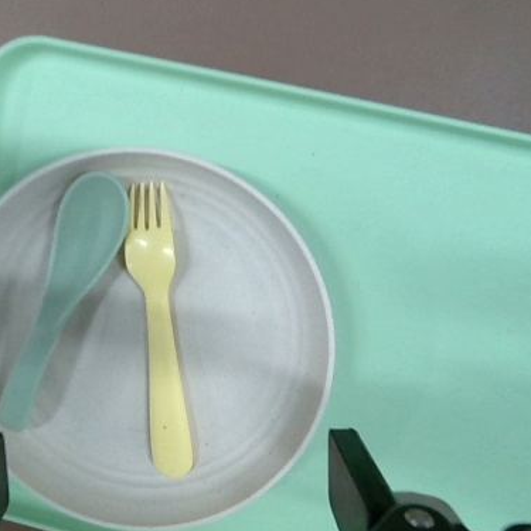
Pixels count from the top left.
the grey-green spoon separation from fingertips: 147 millimeters.
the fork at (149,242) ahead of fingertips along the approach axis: 126 millimeters.
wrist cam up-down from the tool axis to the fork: 45 millimeters up.
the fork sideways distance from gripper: 16 millimeters to the left.
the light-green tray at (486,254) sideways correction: 157 millimeters to the right.
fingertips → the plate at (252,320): 139 millimeters.
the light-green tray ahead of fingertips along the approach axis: 121 millimeters.
